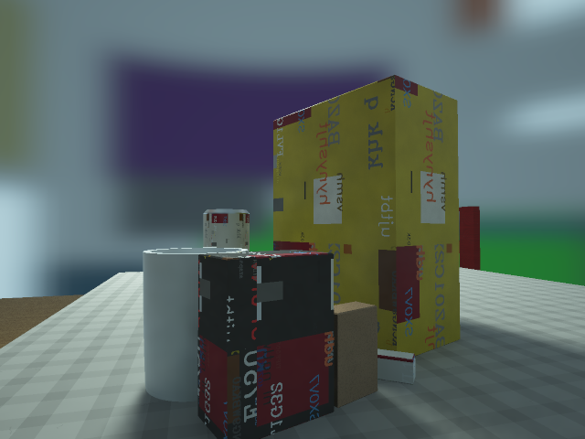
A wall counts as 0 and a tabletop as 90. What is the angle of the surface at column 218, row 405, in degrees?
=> 0
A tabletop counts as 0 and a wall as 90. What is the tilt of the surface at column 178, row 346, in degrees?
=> 88
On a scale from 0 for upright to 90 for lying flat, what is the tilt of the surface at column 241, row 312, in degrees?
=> 0
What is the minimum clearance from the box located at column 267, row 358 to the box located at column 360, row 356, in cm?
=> 0.3
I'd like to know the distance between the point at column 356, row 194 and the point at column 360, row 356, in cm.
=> 15.3
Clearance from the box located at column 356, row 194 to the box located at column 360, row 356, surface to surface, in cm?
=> 5.6
